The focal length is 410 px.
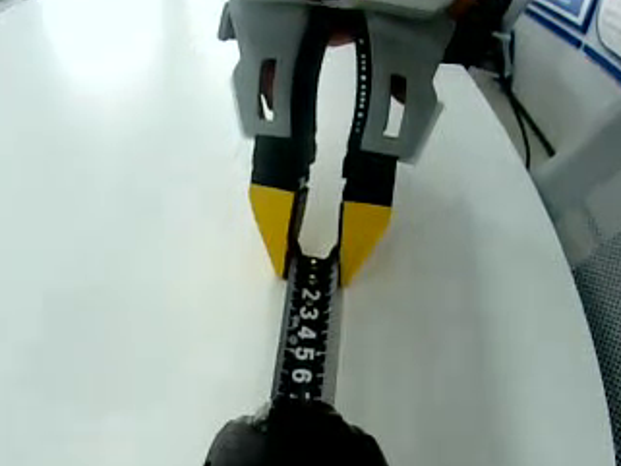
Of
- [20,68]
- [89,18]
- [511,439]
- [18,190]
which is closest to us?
[511,439]

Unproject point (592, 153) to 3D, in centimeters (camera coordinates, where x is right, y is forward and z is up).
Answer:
(24.3, 29.5, 8.6)

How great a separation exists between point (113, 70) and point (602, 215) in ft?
1.620

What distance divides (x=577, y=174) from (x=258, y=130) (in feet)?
0.949

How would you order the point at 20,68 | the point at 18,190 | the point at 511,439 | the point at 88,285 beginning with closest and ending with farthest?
the point at 511,439 → the point at 88,285 → the point at 18,190 → the point at 20,68

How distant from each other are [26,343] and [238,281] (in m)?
0.114

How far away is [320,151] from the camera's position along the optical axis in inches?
11.61

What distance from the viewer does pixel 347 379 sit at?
16.9 cm

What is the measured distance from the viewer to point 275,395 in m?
0.155

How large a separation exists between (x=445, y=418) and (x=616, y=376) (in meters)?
0.150

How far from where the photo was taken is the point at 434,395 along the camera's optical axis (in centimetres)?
16.8

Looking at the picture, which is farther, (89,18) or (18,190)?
(89,18)

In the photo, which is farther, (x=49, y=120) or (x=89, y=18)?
(x=89, y=18)

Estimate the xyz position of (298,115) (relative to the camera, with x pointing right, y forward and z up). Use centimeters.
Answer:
(-0.5, 17.2, 5.1)

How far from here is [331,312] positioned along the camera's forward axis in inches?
7.18

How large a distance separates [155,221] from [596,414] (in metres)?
0.273

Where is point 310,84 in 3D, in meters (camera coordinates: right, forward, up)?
(0.000, 0.173, 0.066)

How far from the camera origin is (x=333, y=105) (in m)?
0.353

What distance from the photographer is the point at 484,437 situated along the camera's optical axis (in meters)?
0.155

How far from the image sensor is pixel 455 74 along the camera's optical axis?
0.485 metres

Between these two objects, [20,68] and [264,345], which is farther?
[20,68]

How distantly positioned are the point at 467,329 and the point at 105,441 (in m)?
0.180

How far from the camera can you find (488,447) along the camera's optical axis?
15.2cm
